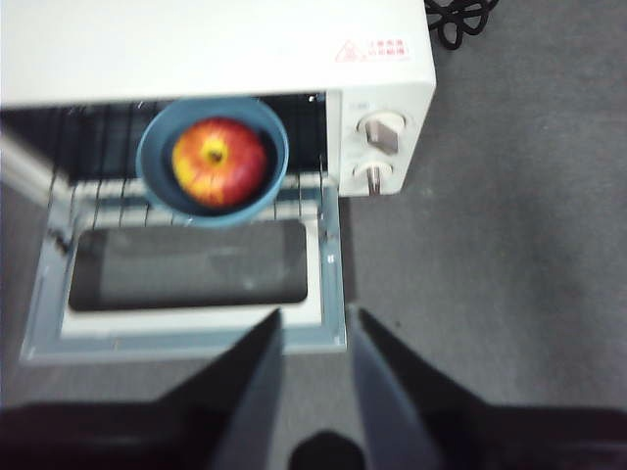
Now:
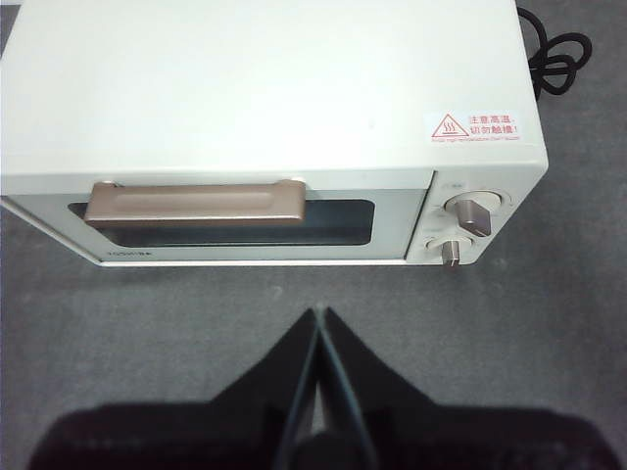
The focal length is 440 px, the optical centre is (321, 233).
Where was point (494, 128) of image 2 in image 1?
[388, 51]
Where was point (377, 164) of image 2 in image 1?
[288, 86]
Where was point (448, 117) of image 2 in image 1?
[348, 42]
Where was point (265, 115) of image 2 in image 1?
[186, 45]
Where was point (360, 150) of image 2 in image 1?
[272, 74]
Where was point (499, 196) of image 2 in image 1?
[402, 117]
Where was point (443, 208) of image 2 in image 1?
[356, 130]
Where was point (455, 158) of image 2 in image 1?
[355, 78]
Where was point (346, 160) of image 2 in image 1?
[260, 83]
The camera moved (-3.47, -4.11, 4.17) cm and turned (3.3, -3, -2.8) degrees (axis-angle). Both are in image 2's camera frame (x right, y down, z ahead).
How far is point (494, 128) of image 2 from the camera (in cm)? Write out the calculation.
In image 1: (388, 51)
Lens distortion: small
With the camera's turn undone = (388, 51) rotated by (-3.3, 3, 2.8) degrees = (418, 82)
Disparity in x = 418 - 494 = -76 px
Pixels from centre = 418 - 321 = 97 px
Depth = (focal length * move right - pixels from centre * move ahead) / disparity = (440 * (-3.47) - 97 * 4.17) / (-76) = (-1526.8 - 404.49) / (-76) = -1931.29 / (-76) = 25.4 cm
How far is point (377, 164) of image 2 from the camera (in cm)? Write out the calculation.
In image 1: (288, 86)
Lens distortion: small
With the camera's turn undone = (288, 86) rotated by (-3.3, 3, 2.8) degrees = (318, 113)
Disparity in x = 318 - 377 = -59 px
Pixels from centre = 318 - 321 = -3 px
Depth = (focal length * move right - pixels from centre * move ahead) / disparity = (440 * (-3.47) - (-3) * 4.17) / (-59) = (-1526.8 - (-12.51)) / (-59) = -1514.29 / (-59) = 25.7 cm
